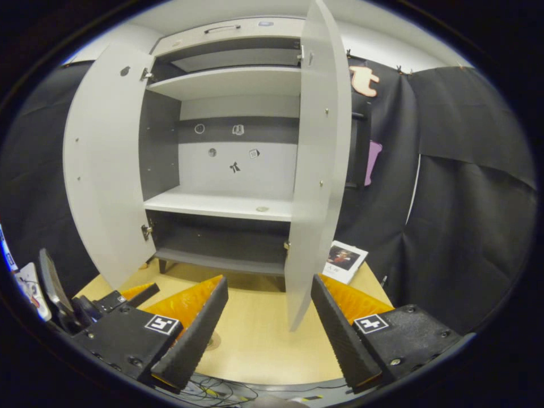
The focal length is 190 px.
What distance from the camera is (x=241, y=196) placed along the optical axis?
0.59m

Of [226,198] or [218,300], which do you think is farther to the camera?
[226,198]

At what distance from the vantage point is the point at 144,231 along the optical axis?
1.526ft

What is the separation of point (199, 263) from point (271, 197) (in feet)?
1.14

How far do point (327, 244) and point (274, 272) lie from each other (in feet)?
1.32

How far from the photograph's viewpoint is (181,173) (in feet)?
2.16

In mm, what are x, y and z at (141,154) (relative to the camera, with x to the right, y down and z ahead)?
(-388, -170, 422)

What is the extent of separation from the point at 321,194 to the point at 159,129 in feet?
1.90

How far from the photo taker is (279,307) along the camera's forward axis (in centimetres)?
48.4

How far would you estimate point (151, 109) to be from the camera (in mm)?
403

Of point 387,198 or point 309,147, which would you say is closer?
point 309,147

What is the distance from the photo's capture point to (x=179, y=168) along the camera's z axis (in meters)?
0.65

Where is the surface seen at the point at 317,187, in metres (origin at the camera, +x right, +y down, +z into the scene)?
(0.060, -0.025, 0.233)

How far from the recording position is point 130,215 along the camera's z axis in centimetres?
40.2

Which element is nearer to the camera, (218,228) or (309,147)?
(309,147)

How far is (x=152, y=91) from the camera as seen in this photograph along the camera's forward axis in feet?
1.24

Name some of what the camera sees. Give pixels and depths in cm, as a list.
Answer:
- cabinet shelves [222, 204]: 50.4 cm
- booklet [347, 258]: 64.0 cm
- table [253, 340]: 36.3 cm

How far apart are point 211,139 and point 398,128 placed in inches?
40.41
